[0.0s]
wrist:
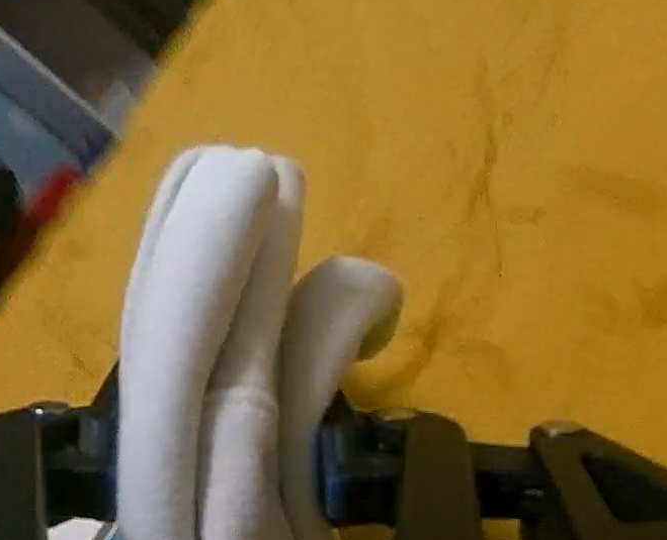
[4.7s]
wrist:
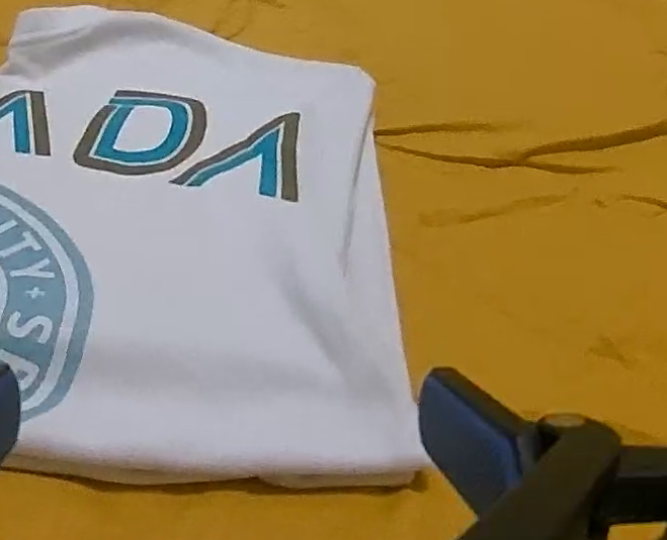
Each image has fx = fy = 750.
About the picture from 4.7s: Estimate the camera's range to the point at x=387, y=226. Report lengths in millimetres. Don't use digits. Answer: four hundred six millimetres
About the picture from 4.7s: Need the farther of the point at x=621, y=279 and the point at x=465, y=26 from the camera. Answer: the point at x=465, y=26
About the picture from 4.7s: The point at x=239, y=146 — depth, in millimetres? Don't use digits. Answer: four hundred twenty-seven millimetres
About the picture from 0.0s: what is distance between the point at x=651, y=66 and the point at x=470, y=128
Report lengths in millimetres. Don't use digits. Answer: one hundred millimetres
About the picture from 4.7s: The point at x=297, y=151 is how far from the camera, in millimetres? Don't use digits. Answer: four hundred twenty-nine millimetres
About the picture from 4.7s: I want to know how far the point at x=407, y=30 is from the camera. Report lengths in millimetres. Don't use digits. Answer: five hundred thirty-three millimetres
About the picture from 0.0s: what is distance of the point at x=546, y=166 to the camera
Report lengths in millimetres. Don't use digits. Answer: three hundred thirty-one millimetres
